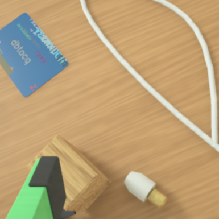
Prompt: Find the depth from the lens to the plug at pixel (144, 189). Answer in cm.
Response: 22 cm.

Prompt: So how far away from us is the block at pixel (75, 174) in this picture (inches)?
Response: It's 8 in away.

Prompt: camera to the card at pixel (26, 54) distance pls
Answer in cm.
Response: Its depth is about 31 cm.

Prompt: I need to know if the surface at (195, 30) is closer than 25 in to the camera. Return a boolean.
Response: True

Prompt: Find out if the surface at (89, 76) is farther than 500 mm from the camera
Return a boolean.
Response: False

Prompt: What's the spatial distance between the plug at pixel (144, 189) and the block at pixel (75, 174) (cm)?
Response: Somewhere around 5 cm.

